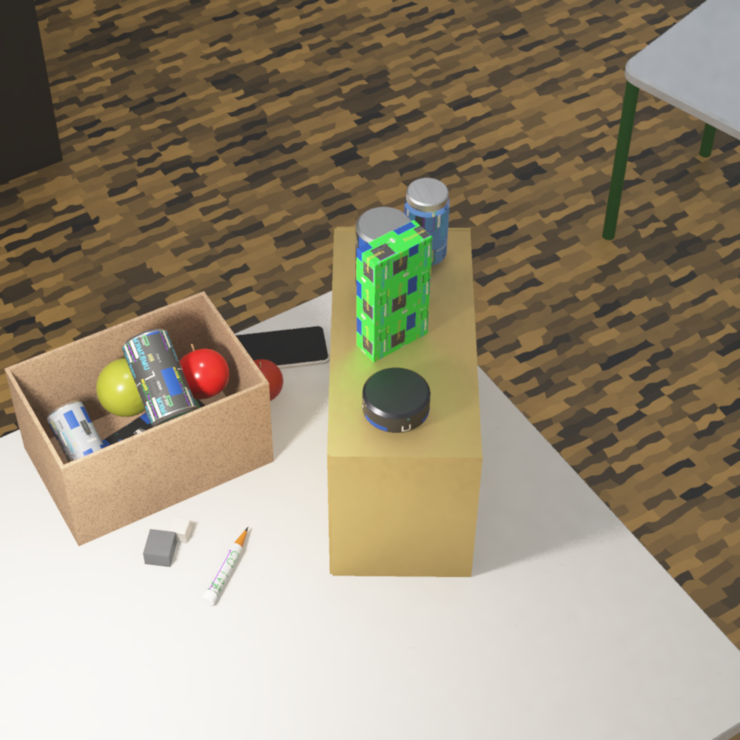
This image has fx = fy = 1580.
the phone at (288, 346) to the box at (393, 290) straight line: 0.46 m.
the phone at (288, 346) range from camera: 2.39 m.
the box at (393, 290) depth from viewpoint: 1.96 m.
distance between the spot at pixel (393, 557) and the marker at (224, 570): 0.23 m.
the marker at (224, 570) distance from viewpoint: 2.11 m.
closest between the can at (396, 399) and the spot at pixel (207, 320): The can at (396, 399).
